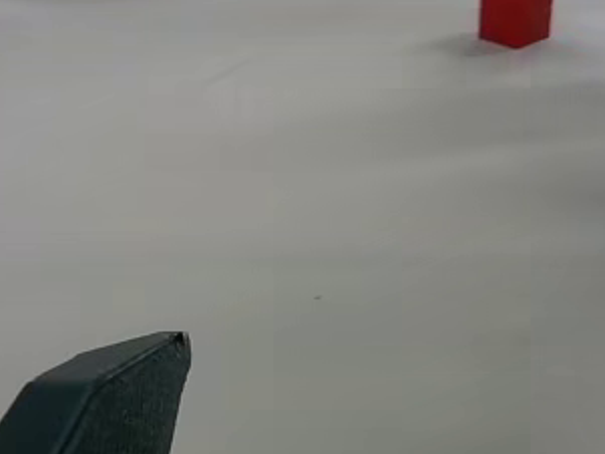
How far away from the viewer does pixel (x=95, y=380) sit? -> ~7.9 centimeters.
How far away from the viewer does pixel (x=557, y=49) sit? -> ~49.1 centimeters.
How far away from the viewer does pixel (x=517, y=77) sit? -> ~45.9 centimeters.
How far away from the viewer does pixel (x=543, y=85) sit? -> ~44.4 centimeters.
